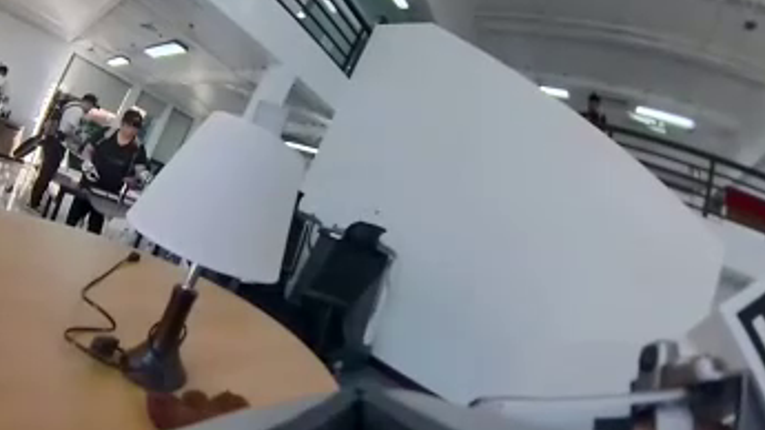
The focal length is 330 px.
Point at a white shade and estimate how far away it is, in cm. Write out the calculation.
Location: (222, 202)
Endpoints: (195, 262), (261, 129)
Span in the image = √((261 − 195)² + (262 − 129)²) = 148 px
Physical span ≈ 16.5 cm
Distance = focal length × physical span / span in the image = 330 × 16.5 / 148 = 36.8 cm
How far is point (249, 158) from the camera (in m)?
0.360
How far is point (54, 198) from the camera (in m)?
2.051
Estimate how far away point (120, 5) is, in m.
2.808
